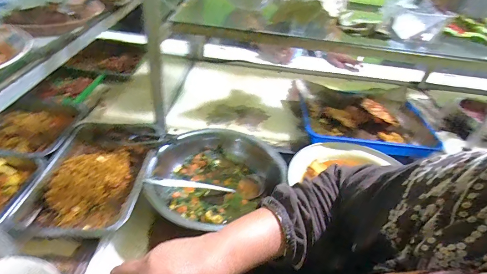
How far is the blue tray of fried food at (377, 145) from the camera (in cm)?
85.0
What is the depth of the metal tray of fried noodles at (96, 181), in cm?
60.2
